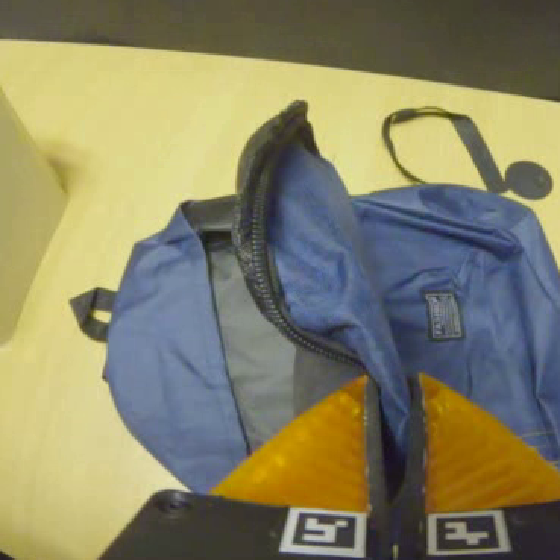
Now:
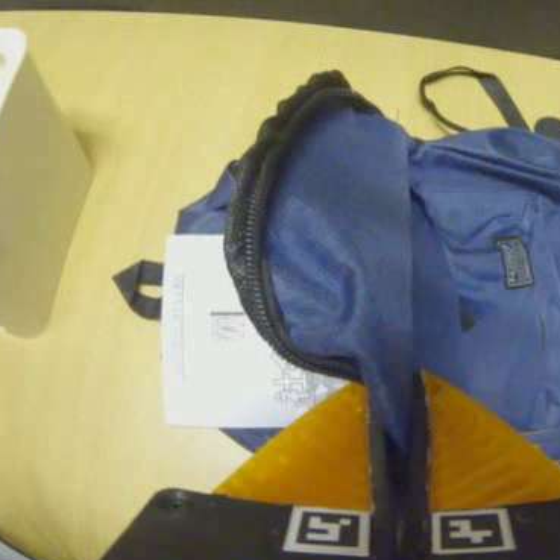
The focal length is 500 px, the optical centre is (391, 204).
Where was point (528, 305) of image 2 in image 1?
[455, 358]
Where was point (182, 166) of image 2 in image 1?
[143, 201]
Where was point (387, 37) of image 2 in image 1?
[360, 75]
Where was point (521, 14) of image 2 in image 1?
[497, 49]
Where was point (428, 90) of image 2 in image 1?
[393, 132]
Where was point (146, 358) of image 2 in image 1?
[92, 377]
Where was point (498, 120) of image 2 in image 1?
[464, 167]
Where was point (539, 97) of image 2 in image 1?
[516, 140]
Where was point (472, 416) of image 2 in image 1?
on the gripper
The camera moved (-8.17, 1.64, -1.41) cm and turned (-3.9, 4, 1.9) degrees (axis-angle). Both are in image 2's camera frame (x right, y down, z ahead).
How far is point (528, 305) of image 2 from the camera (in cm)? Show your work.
In image 1: (455, 358)
Lens distortion: too large to triangulate
Depth by eye ≈ 38.1 cm
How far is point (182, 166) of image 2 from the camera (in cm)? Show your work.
In image 1: (143, 201)
Lens distortion: too large to triangulate
Depth by eye ≈ 48.5 cm
